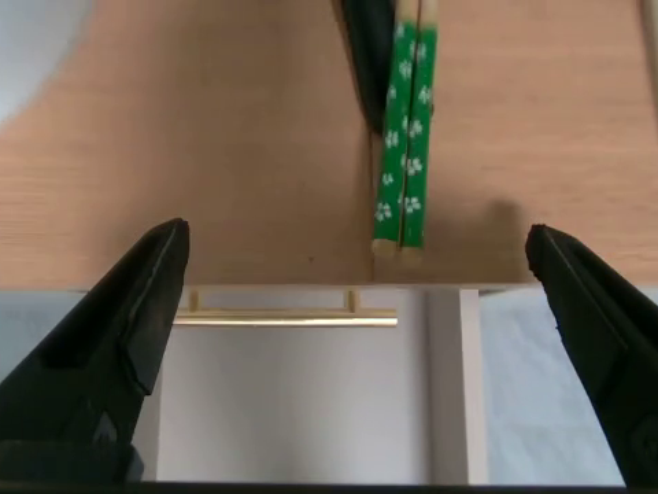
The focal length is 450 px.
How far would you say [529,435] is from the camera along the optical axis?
86.2cm

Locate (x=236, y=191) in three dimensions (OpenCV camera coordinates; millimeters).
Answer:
(-34, -21, 165)

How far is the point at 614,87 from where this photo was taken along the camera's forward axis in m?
0.176

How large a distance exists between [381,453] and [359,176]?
458 mm

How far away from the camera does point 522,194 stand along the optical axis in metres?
0.171

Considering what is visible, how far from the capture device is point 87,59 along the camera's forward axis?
6.70 inches

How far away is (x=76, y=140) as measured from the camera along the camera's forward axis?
0.542 ft

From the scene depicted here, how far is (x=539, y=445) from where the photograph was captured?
85.9 cm

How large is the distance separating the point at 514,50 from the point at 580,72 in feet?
0.090

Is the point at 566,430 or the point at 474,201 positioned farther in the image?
the point at 566,430

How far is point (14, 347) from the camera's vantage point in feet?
2.877

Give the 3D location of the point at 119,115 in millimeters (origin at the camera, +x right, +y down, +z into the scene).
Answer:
(-79, -50, 168)

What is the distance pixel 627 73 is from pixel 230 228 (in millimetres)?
168

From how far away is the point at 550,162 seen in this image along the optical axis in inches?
6.80

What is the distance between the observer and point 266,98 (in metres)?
0.171

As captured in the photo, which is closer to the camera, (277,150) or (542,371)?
(277,150)

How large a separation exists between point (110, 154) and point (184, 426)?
453 mm

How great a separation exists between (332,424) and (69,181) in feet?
1.509

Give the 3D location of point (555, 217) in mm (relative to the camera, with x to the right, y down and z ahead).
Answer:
(87, -11, 170)

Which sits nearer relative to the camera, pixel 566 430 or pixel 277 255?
pixel 277 255

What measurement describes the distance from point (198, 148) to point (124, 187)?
0.099 feet
